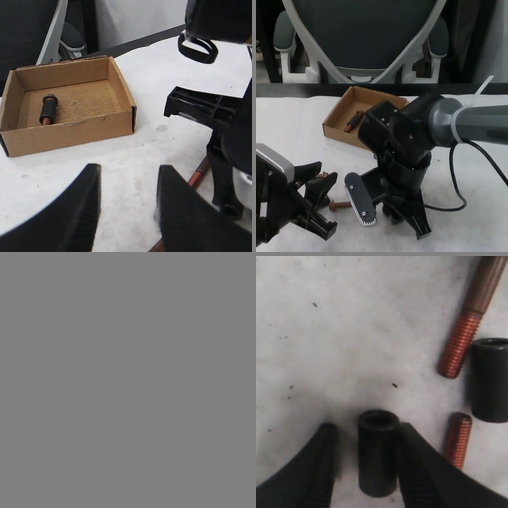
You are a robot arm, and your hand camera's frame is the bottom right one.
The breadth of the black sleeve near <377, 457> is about 17 mm.
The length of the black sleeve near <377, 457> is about 38 mm.
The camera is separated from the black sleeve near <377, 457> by 106 mm.
